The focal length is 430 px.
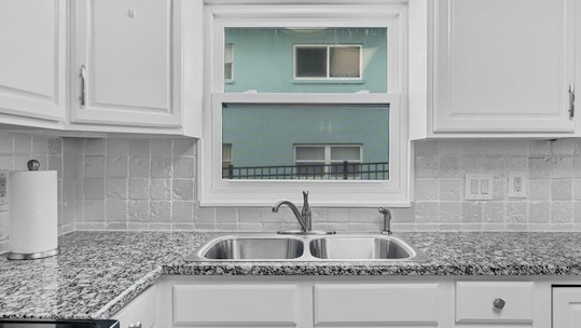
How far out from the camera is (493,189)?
210 cm

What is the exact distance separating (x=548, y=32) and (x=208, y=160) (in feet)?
5.42

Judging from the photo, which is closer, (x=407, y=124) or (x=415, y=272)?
(x=415, y=272)

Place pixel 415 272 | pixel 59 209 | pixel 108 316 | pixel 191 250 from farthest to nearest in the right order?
pixel 59 209 → pixel 191 250 → pixel 415 272 → pixel 108 316

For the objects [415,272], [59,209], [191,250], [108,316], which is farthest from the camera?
[59,209]

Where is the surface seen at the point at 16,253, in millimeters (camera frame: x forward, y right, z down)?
(1596, -987, 321)

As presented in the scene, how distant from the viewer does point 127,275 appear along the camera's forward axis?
1366 mm

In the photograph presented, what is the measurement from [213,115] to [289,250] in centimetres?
78

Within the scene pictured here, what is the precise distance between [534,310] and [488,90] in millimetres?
869

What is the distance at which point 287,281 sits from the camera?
151cm

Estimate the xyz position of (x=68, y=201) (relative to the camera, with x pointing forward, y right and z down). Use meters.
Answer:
(2.17, -1.09, 0.18)

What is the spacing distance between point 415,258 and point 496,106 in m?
0.74

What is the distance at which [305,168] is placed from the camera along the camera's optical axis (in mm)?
2233

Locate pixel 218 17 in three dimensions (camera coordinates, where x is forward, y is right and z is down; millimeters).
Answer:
(2246, -373, -757)

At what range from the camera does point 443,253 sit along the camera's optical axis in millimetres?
1637

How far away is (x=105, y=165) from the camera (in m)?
2.19

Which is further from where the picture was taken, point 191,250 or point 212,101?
point 212,101

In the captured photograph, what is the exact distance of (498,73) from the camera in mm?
1762

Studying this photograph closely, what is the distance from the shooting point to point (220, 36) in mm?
2262

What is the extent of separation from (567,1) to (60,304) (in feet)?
6.95

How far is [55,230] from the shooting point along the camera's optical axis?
1.67 metres

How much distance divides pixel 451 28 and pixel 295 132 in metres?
0.89
